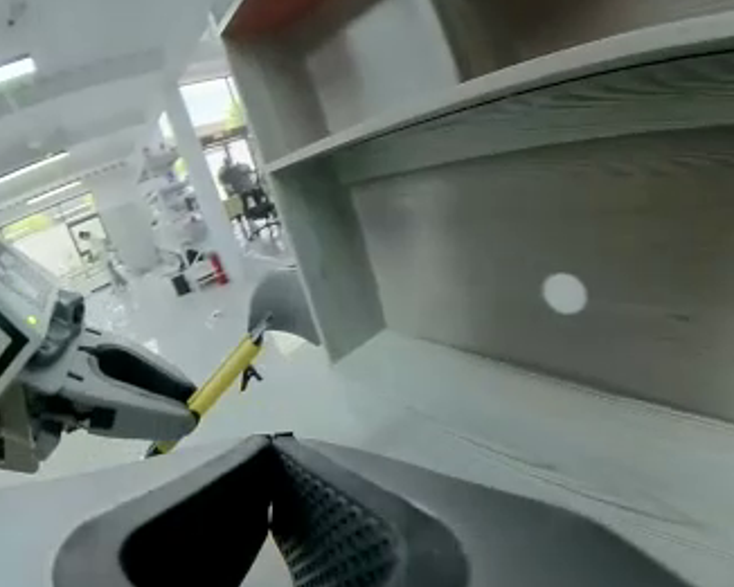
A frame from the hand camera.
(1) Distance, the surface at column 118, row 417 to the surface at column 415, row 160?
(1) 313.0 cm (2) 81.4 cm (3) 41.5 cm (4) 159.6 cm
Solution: (3)
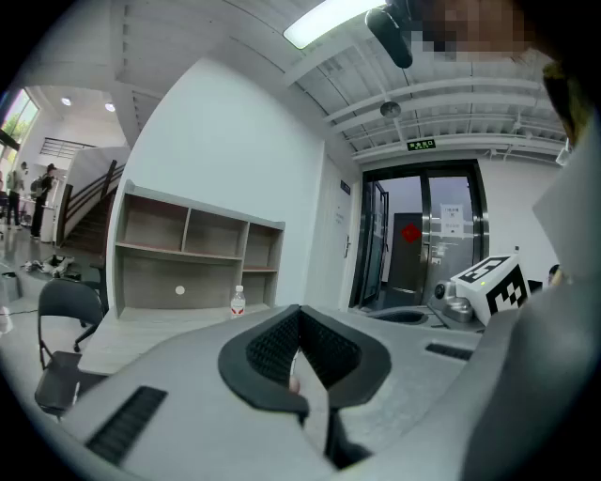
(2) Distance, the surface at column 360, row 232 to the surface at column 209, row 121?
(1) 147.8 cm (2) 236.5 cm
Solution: (2)
